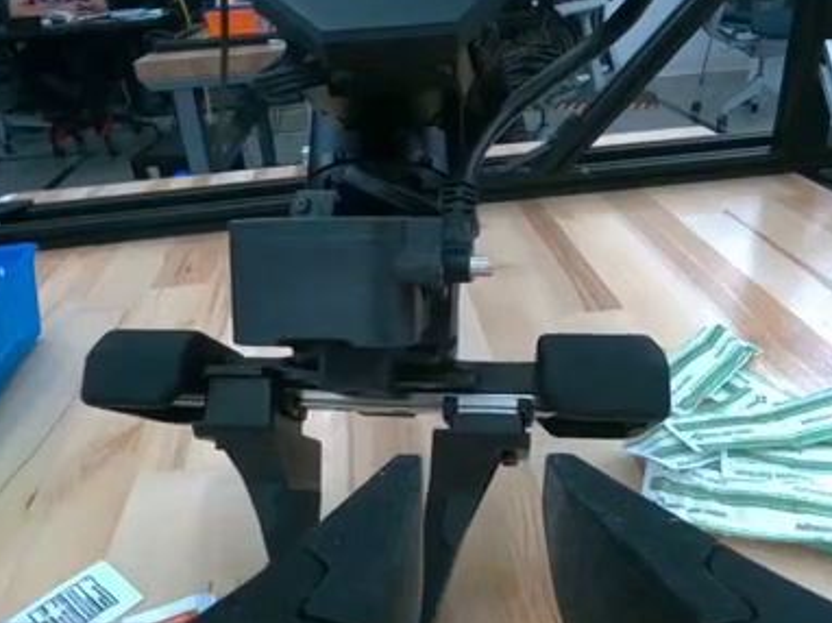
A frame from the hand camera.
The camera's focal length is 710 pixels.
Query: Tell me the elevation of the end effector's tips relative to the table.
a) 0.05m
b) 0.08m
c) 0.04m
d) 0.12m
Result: d) 0.12m
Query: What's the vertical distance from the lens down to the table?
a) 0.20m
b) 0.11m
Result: a) 0.20m
